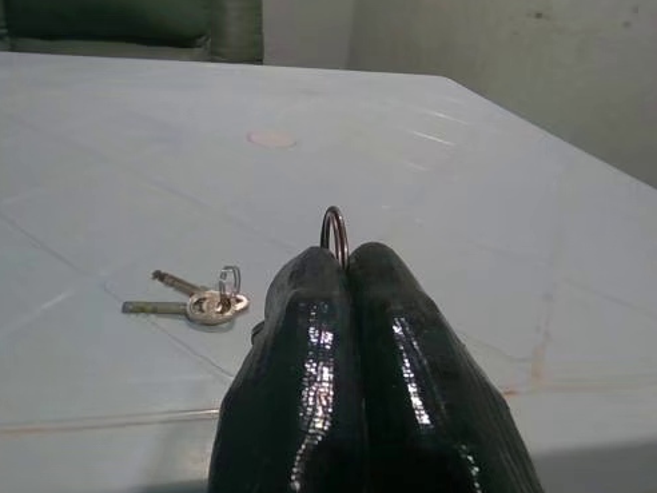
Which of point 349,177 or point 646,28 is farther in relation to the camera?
point 646,28

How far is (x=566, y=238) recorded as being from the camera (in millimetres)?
408

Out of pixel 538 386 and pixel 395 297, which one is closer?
pixel 395 297

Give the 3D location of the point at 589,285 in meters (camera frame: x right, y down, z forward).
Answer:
(0.164, 0.025, 0.350)

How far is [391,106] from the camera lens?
74.4 centimetres

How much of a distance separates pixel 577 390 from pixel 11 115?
0.514 meters

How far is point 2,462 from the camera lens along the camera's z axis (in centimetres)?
17.9

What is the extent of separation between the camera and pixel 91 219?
1.103 ft

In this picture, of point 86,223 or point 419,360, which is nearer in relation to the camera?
point 419,360

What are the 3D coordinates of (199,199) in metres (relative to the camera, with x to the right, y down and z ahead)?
(-0.092, -0.033, 0.381)

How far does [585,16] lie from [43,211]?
86.6 centimetres

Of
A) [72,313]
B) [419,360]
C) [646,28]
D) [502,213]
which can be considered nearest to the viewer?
[419,360]

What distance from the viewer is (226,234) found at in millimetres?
341

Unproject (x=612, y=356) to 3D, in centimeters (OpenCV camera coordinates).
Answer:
(14.5, 5.6, 28.5)

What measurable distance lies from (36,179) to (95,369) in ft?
0.703

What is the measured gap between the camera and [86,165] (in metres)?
0.410

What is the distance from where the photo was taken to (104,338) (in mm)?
241

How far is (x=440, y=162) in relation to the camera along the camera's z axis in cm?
52.9

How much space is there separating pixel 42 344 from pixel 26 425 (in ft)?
0.153

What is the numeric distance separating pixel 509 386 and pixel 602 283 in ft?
0.467

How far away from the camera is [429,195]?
0.448 metres

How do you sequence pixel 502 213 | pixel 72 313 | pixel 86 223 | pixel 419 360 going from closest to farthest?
pixel 419 360 < pixel 72 313 < pixel 86 223 < pixel 502 213

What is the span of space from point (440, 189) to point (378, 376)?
0.412m
